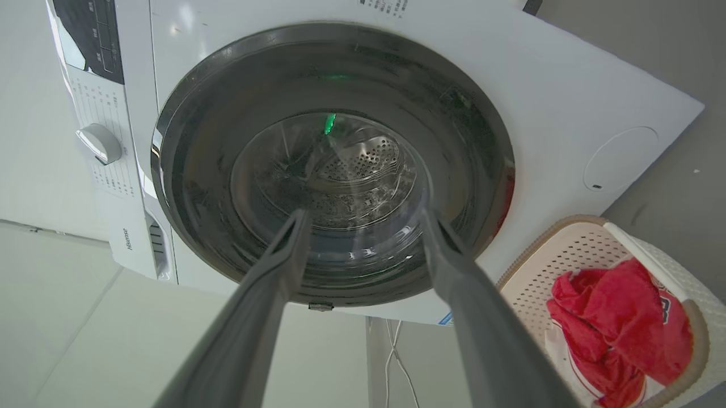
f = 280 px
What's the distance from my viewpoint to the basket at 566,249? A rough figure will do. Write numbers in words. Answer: Forty-four centimetres.
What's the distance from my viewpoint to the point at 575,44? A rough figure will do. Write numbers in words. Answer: Thirty-two centimetres.
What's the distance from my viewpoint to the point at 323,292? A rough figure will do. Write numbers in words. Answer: Fifty-three centimetres.
